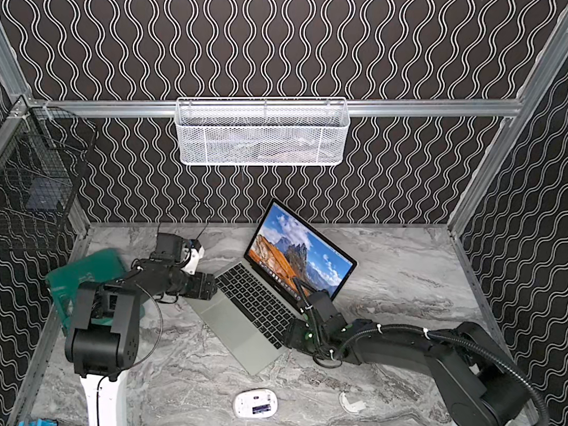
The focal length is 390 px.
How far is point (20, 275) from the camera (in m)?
0.95
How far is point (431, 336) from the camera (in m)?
0.55
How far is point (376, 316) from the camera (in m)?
1.03
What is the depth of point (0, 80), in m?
0.88
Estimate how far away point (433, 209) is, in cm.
122.6
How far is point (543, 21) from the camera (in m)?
0.82
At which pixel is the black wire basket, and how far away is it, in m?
(34, 180), 1.004 m
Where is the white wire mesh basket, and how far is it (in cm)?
(223, 131), 104.0 cm
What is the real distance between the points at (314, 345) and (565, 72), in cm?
79.8
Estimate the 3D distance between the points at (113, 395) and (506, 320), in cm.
98.4
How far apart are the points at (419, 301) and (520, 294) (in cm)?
23.2
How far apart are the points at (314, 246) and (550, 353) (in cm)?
57.3
